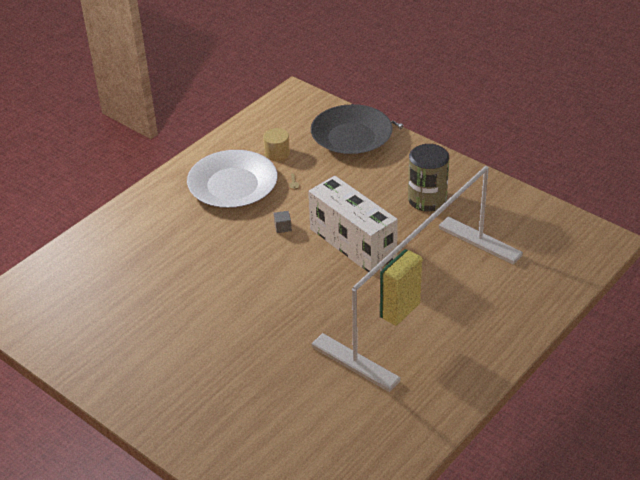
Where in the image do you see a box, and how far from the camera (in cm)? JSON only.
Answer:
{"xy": [352, 223], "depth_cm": 200.4}

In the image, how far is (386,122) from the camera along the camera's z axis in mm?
2334

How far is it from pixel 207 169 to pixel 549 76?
6.175ft

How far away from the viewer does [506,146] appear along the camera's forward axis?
3.541m

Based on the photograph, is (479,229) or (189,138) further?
(189,138)

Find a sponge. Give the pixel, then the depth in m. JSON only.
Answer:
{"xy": [400, 287], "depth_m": 1.816}

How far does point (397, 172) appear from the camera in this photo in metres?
2.248

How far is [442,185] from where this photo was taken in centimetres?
212.3

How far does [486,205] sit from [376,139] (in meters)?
0.284

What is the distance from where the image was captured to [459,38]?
3998 mm

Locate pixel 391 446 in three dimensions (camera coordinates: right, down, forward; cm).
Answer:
(10.9, 31.5, 175.8)

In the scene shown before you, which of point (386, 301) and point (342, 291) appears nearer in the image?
point (386, 301)

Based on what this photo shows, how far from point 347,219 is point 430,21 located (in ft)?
7.310

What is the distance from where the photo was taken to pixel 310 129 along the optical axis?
7.605ft

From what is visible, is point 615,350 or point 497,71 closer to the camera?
point 615,350

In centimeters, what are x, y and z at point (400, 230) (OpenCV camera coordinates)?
(14.8, -1.7, 212.2)

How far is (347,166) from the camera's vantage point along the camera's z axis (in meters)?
2.266

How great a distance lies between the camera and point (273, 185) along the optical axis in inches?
86.58

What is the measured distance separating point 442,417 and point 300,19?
256.8 cm
